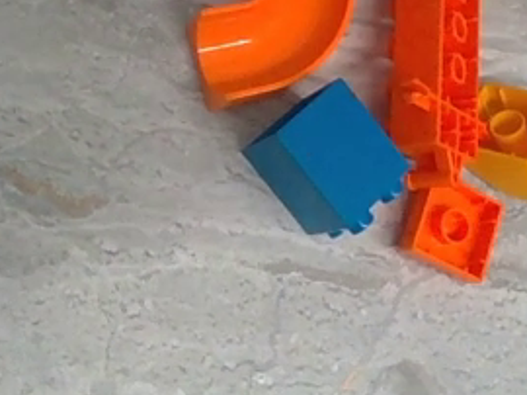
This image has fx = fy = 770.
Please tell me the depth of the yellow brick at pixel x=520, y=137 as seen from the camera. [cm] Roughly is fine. 28
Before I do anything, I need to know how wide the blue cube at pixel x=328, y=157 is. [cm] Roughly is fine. 4
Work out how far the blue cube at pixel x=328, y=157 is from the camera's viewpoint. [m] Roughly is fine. 0.24
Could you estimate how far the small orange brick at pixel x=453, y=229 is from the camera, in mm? 284
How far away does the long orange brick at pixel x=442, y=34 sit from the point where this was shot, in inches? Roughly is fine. 11
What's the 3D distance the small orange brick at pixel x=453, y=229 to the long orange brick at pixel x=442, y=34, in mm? 73
